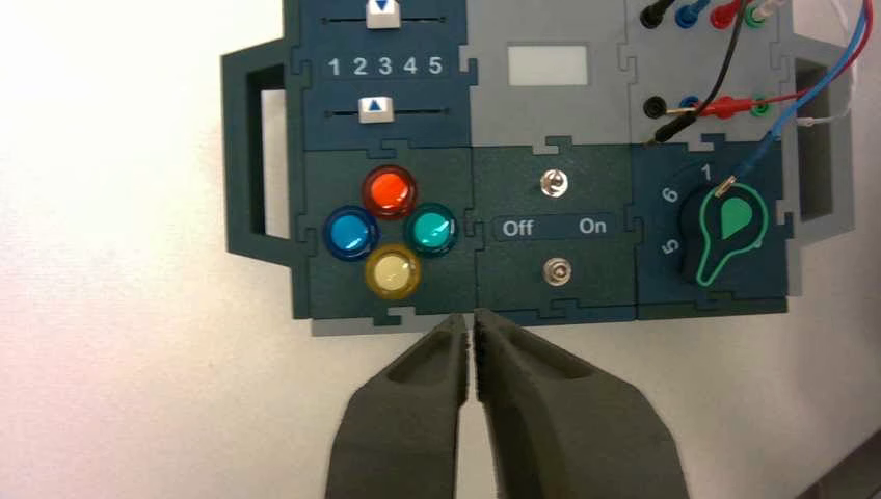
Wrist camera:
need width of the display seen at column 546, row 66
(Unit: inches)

1.0 inches.

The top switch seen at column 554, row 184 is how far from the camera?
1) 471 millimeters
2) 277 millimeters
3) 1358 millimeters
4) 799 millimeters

2)

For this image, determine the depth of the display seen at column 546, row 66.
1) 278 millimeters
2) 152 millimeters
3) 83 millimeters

1)

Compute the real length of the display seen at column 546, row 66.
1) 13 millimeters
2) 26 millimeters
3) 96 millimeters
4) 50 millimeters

4)

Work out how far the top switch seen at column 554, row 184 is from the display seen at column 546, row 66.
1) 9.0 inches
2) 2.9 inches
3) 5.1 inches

2)

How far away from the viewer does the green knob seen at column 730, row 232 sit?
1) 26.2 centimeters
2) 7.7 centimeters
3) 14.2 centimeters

1)

